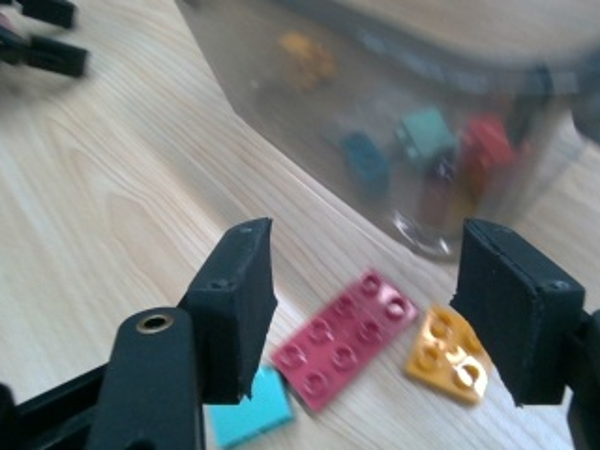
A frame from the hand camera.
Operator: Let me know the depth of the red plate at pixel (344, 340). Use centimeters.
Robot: 17.7 centimeters, roughly.
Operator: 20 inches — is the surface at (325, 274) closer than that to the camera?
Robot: yes
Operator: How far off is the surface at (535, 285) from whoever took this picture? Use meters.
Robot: About 0.068 meters.
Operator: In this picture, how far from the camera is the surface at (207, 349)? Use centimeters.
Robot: About 7.5 centimeters from the camera.
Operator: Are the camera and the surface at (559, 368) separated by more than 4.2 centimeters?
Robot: yes
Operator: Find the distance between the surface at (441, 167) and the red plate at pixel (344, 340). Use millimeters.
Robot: 87 millimeters or so.
